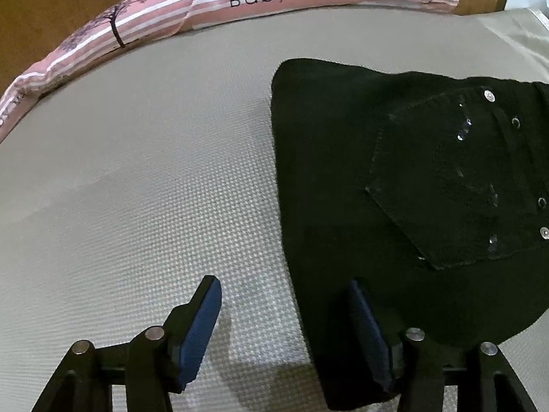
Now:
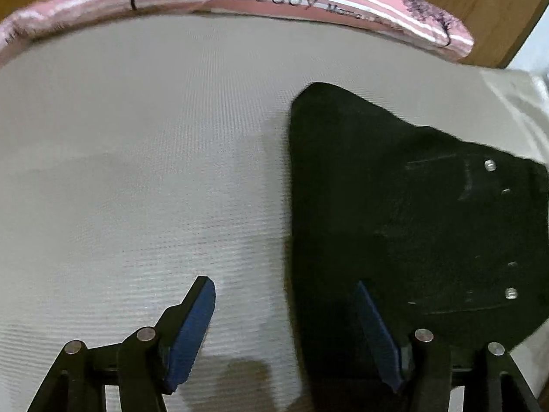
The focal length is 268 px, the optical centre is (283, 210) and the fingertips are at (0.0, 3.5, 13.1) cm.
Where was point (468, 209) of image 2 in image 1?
[469, 146]
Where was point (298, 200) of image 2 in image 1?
[278, 171]
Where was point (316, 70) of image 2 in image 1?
[296, 52]
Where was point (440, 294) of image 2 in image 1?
[452, 245]
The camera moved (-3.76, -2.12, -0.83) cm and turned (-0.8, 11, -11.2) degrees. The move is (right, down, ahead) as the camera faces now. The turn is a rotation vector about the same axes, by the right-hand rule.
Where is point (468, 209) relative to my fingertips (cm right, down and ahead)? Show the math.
Same point in image 1: (469, 146)
Lens distortion: large, but it has little effect on this depth
With the camera's turn undone = (469, 146) rotated by (0.8, -11, 11.2) degrees = (409, 178)
Disparity in x = 409 − 468 = -59 px
Pixels from centre = 409 − 283 = 126 px
Depth = (focal length × move right − pixels from centre × move ahead) / disparity = (268 × (-3.76) − 126 × (-0.83)) / (-59) = (-1007.68 − (-104.58)) / (-59) = -903.1 / (-59) = 15.3 cm
Right of the camera ≈ 12.8 cm
Down from the camera ≈ -0.1 cm
Offset = (right, down, depth) − fingertips = (12.8, -0.1, 15.3) − (0.0, 3.5, 13.1) = (12.8, -3.6, 2.2) cm
Would the fingertips close on that exact spot? no
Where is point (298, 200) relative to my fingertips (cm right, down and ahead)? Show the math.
Same point in image 1: (278, 171)
Lens distortion: small
With the camera's turn undone = (278, 171) rotated by (0.8, -11, 11.2) degrees = (234, 161)
Disparity in x = 234 − 298 = -64 px
Pixels from centre = 234 − 283 = -49 px
Depth = (focal length × move right − pixels from centre × move ahead) / disparity = (268 × (-3.76) − (-49) × (-0.83)) / (-64) = (-1007.68 − 40.67) / (-64) = -1048.35 / (-64) = 16.4 cm
Right of the camera = (x − centre x) × depth / focal length = (298 − 283) × 16.4 / 268 = 0.9 cm
Down from the camera = (y − centre y) × depth / focal length = (200 − 210) × 16.4 / 268 = -0.6 cm
Offset = (right, down, depth) − fingertips = (0.9, -0.6, 16.4) − (0.0, 3.5, 13.1) = (0.9, -4.1, 3.3) cm
Would the fingertips close on that exact spot? no
